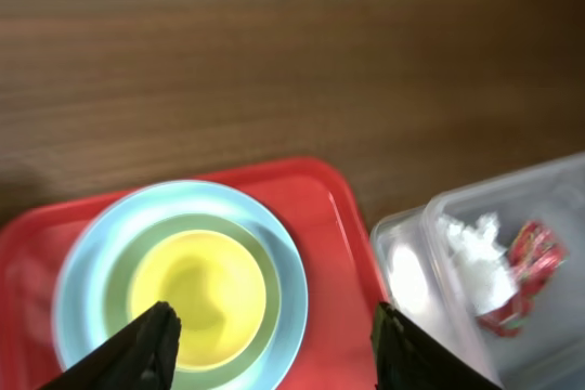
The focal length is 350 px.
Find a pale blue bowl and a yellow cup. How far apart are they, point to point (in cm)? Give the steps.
Pale blue bowl: pixel (170, 199), depth ≈ 28.4 cm
Yellow cup: pixel (196, 274), depth ≈ 28.2 cm
Difference in the image plane ≈ 6.4 cm
Depth difference = 28.4 - 28.2 = 0.2 cm
Distance = √(difference in the image plane² + depth difference²) = √(6.4² + 0.2²) = 6.4 cm
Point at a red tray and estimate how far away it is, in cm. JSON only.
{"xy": [298, 185], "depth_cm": 33.6}
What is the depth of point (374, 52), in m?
0.410
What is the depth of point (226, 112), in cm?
34.3
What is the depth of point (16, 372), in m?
0.239
